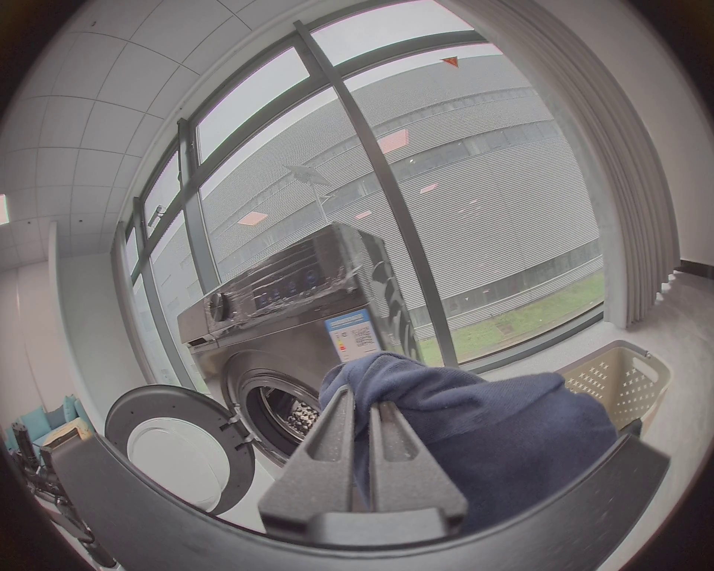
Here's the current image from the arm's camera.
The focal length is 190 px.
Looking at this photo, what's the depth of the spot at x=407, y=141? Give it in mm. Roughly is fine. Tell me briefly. It's 866 mm away.
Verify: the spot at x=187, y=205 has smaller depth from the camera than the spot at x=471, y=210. no
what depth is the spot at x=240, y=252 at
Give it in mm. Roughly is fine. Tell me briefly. Depth: 1278 mm.
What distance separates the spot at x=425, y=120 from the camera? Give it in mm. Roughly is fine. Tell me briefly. Maybe 812 mm.
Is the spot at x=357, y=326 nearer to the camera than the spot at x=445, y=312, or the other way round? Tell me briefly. The spot at x=357, y=326 is in front.
